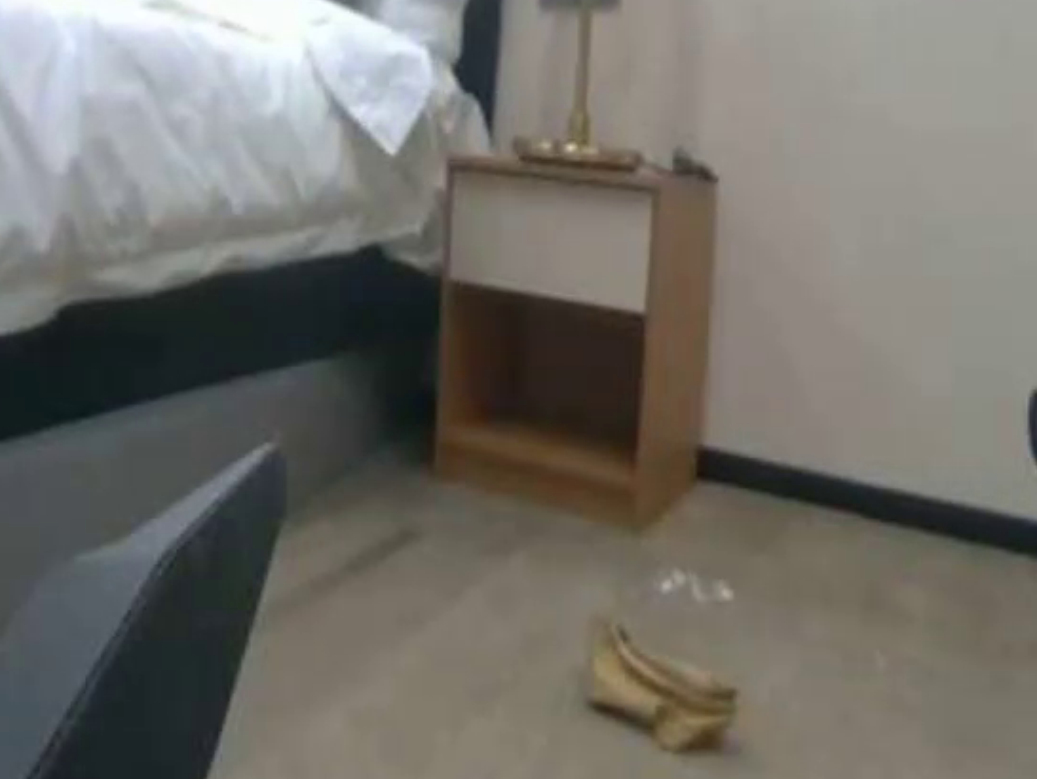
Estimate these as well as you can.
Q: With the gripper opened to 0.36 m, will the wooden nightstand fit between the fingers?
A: No.
